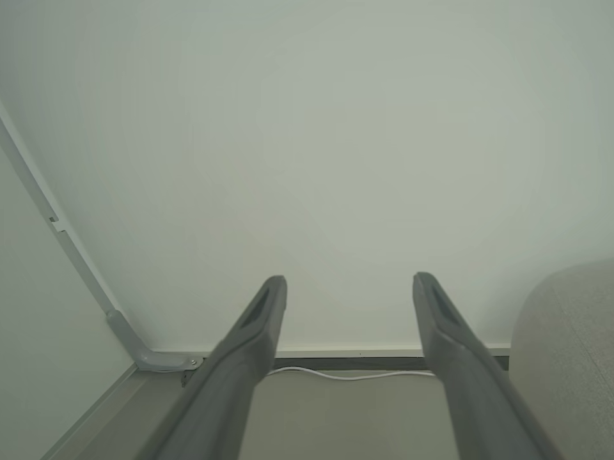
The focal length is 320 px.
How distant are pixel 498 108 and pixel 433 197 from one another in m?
0.161

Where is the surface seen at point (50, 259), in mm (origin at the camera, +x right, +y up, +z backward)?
(-556, -63, -734)

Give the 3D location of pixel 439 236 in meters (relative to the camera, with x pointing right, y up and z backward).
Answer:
(0.235, -0.012, -0.540)

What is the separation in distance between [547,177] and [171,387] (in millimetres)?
968

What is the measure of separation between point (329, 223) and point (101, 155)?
477 mm

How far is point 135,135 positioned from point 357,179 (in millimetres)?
429

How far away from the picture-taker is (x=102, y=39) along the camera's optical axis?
0.558 m

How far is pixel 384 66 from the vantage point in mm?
446

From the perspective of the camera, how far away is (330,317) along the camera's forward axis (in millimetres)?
704

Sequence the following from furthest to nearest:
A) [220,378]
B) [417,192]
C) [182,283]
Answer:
[182,283] > [417,192] > [220,378]

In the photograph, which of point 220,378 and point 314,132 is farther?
point 314,132

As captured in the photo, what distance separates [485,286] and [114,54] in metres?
0.779

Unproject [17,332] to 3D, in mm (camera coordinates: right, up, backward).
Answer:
(-575, -204, -670)

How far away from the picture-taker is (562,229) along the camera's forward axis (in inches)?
18.45

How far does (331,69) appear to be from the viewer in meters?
0.470

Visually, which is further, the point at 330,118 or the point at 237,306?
the point at 237,306

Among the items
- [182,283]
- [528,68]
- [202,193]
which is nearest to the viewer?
[528,68]

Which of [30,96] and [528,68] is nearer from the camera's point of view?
[528,68]

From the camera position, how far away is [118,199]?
2.330ft

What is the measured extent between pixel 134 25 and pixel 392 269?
0.609m

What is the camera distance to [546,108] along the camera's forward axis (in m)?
0.402

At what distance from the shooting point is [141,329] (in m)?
0.901

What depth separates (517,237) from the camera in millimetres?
497
